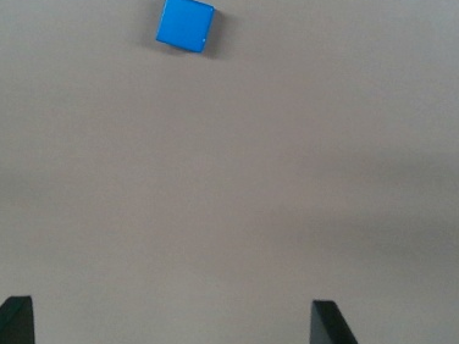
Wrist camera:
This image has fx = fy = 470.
In the wrist camera image, the vertical offset of the blue cube at (184, 25) from the gripper's pointing line is 13.9 cm up.
Measured along the approach axis, the fingertips are short of the blue cube at (184, 25) by 34.0 cm.
